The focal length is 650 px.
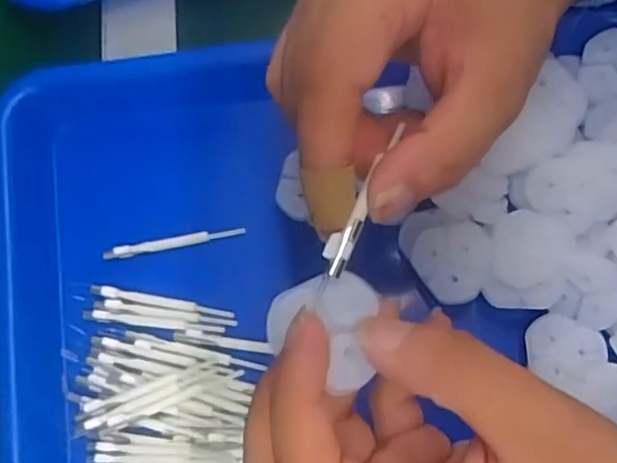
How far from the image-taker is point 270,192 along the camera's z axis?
338 millimetres

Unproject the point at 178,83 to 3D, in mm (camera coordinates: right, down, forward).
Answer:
(-64, -73, 340)

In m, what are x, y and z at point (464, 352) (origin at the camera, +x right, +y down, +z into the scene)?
(0.046, 0.036, 0.187)

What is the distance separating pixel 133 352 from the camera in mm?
318

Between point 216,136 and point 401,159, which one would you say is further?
point 216,136

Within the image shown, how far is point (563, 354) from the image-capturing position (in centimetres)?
29.2

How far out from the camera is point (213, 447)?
300mm

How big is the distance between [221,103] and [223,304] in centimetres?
10.4

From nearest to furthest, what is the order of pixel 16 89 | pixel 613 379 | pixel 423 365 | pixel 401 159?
pixel 423 365 → pixel 401 159 → pixel 613 379 → pixel 16 89

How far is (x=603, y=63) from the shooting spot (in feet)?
1.049

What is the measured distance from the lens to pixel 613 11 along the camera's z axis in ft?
1.047

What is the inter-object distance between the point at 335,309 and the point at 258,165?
15.8 centimetres

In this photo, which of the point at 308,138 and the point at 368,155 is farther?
the point at 368,155

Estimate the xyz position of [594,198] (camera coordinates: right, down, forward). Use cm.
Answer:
(13.1, -1.5, 29.4)

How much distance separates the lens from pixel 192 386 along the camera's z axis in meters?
0.305

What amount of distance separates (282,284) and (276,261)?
0.012m

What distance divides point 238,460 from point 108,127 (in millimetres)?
179

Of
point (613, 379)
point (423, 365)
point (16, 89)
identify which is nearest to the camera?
point (423, 365)

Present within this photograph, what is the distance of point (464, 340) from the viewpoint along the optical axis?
18.9cm

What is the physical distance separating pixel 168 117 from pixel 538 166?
0.186m

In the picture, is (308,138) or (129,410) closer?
(308,138)

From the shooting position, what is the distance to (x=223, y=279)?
328 mm

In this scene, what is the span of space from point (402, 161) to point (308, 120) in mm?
32
